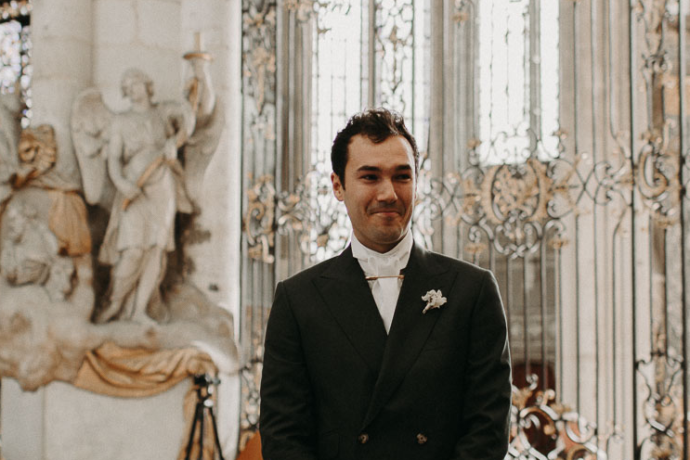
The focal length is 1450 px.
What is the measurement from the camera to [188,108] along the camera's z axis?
9200 millimetres

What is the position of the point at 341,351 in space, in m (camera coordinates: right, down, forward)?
(-0.01, 0.26, 3.05)

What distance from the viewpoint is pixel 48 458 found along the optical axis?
9.34 meters

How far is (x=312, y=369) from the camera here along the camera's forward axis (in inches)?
121

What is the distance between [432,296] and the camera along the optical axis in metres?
3.05

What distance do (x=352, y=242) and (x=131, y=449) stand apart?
6396 millimetres

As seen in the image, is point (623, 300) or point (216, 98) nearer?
point (216, 98)

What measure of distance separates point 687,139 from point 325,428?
867cm

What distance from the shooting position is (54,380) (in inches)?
368

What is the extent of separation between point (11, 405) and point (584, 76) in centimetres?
571

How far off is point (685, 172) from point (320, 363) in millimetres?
6267

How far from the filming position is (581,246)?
44.2 ft

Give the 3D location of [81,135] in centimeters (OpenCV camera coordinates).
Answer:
(-170, -61, 933)

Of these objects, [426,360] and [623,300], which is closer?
[426,360]

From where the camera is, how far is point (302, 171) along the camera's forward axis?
16.1 meters

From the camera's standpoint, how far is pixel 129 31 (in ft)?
31.7

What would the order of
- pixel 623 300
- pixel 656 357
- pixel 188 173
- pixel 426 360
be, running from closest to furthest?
1. pixel 426 360
2. pixel 656 357
3. pixel 188 173
4. pixel 623 300

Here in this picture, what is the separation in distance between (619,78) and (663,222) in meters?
4.11

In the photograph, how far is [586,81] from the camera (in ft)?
41.2

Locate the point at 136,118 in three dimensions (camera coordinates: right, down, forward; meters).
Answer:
(-1.34, -0.72, 9.27)

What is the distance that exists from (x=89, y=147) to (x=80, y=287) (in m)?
0.90

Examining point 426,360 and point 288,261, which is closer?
point 426,360

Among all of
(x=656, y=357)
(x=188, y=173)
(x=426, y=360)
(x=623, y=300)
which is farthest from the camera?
(x=623, y=300)
